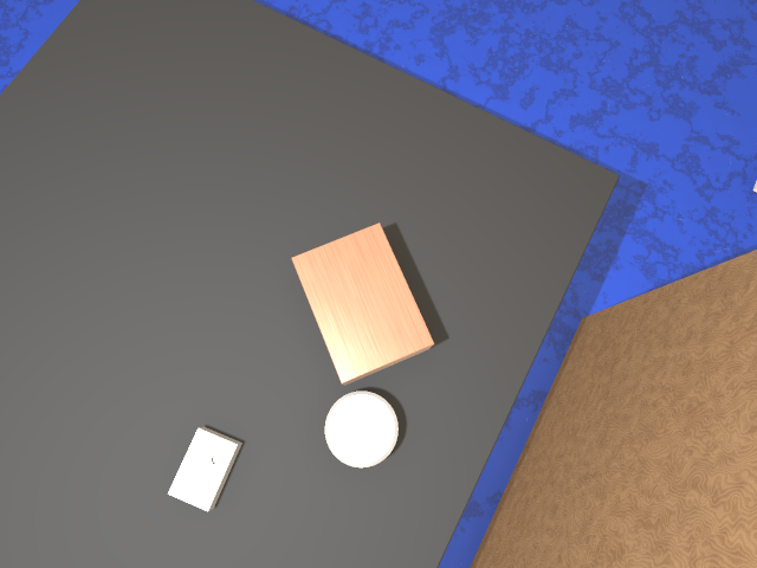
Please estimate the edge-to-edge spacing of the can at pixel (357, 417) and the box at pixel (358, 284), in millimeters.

11 mm

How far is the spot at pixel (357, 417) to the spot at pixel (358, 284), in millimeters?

153 mm

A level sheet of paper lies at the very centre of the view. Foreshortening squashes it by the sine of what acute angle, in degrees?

76°

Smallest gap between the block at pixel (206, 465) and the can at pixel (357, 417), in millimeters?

103 mm

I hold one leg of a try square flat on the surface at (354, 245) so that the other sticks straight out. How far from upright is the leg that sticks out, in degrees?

0°

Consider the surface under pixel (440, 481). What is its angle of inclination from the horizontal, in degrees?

0°

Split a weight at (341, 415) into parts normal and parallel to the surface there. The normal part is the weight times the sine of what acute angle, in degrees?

90°

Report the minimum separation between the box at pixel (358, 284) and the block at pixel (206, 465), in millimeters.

140 mm

